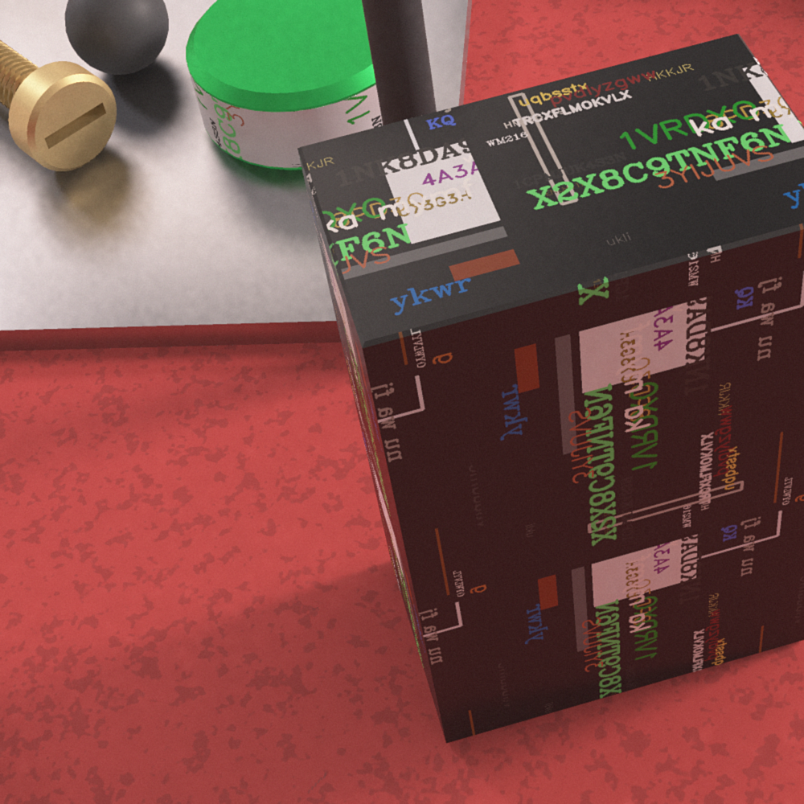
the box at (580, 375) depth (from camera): 12.2 inches
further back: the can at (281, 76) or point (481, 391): The can at (281, 76)
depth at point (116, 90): 23.5 inches
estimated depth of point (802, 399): 13.1 inches
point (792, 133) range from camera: 12.2 inches
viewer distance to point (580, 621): 14.8 inches
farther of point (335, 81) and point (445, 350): Point (335, 81)
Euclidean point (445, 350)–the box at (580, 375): 1.3 inches
